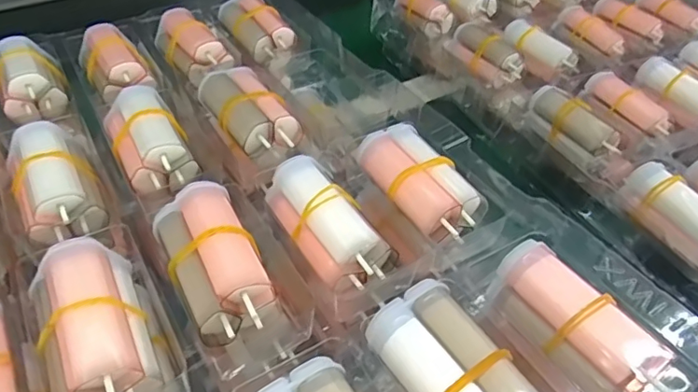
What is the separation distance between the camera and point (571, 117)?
14.15 inches

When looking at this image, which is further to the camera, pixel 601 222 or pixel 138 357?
pixel 601 222

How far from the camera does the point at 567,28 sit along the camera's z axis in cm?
46.5

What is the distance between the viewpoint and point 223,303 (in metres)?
0.196

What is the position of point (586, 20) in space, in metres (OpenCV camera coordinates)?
(0.207, -0.154, 0.456)

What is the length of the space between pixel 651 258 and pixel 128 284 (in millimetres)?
276

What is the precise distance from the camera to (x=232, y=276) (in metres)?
0.204

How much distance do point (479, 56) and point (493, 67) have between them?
0.63 inches

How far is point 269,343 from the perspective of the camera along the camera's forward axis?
231 millimetres

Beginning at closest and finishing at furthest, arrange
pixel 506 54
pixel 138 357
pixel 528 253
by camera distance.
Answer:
pixel 138 357 → pixel 528 253 → pixel 506 54

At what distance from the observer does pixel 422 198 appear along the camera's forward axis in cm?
24.3

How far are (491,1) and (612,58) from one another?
0.400ft

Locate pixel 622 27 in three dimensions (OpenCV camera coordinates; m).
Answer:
(0.247, -0.152, 0.471)

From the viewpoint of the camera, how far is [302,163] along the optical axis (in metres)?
0.247

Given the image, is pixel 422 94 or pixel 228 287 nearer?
pixel 228 287

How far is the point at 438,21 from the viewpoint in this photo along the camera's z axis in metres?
0.478

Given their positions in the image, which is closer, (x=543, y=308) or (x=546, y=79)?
(x=543, y=308)

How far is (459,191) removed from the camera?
24.1cm

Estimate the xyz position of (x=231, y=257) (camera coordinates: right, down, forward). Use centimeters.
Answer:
(-4.7, 2.4, 20.8)

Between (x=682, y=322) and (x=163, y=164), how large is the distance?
238 mm

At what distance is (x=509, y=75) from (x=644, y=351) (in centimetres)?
28.1

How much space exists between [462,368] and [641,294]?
87mm

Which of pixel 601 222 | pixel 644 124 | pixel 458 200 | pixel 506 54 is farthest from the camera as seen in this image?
pixel 506 54
